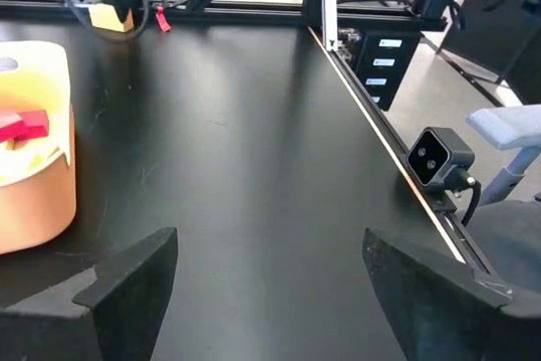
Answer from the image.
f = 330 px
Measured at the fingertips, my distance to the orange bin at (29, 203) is 0.172 m.
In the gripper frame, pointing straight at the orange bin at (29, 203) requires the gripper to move down.
